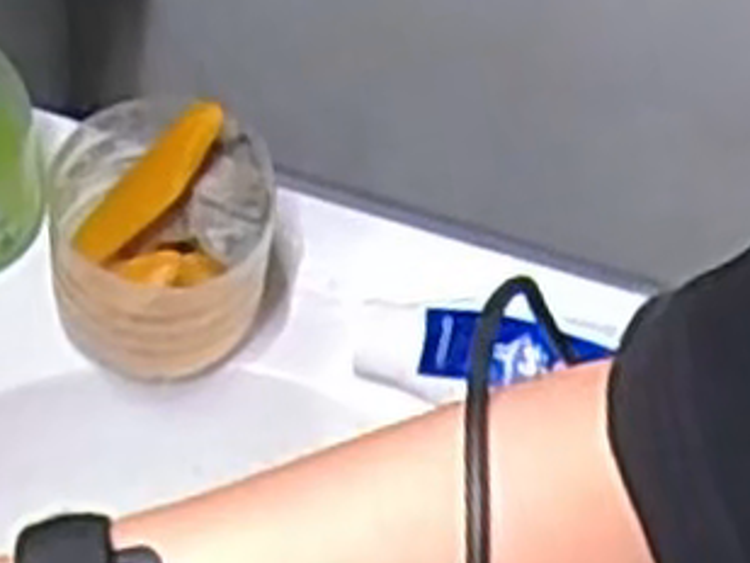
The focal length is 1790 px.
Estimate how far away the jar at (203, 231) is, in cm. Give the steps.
Edges: (163, 99), (163, 383)
Actual span ≈ 11.5 cm
Apparent span = 383 - 99 = 284 px
Depth = focal length · actual span / apparent span = 1790 · 11.5 / 284 = 72.5 cm
